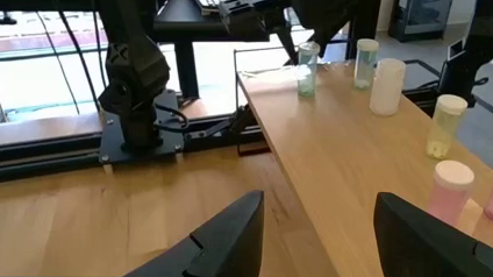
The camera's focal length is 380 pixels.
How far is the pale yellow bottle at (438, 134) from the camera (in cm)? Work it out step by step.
Actual span ≈ 6.6 cm
Opposite edges: (430, 156), (455, 96)
Span in pixels = √((455 - 430)² + (156 - 96)²) = 65 px
Depth = focal length × actual span / span in pixels = 380 × 6.6 / 65 = 38.6 cm
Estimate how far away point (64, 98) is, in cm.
233.7
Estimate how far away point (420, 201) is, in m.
0.33
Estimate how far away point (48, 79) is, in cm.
253.3
